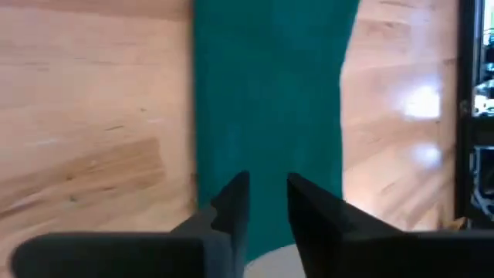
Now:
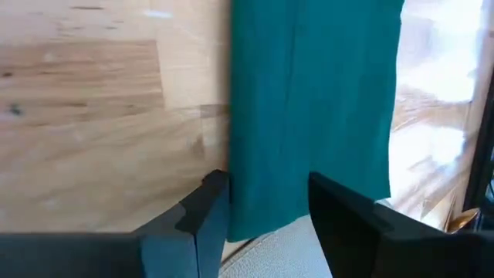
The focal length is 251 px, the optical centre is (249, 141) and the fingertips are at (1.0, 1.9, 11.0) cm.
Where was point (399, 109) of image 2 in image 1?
[360, 143]
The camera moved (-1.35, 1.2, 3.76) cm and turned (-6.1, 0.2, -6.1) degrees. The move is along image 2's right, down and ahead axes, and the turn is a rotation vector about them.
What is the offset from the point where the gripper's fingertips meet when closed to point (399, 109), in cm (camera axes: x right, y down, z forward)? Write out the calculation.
In image 1: (360, 143)
Lens distortion: small
With the camera's turn undone = (360, 143) rotated by (6.1, -0.2, 6.1) degrees = (360, 128)
Disparity in x = 360 - 399 = -39 px
Pixels from centre = 360 - 249 = 111 px
Depth = (focal length * move right - pixels from centre * move ahead) / disparity = (251 * (-1.35) - 111 * 3.76) / (-39) = (-338.85 - 417.36) / (-39) = -756.21 / (-39) = 19.4 cm
Right of the camera: about 11.8 cm
Down from the camera: about -2.5 cm
Offset = (right, down, depth) - fingertips = (11.8, -2.5, 19.4) - (1.0, 1.9, 11.0) = (10.8, -4.4, 8.4) cm
Between the fingers? no
